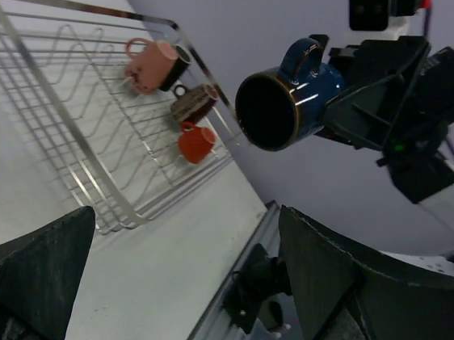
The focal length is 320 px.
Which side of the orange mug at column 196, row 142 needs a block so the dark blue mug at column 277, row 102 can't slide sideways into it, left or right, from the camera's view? right
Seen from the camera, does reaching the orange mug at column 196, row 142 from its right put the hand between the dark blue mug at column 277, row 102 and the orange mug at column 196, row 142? yes
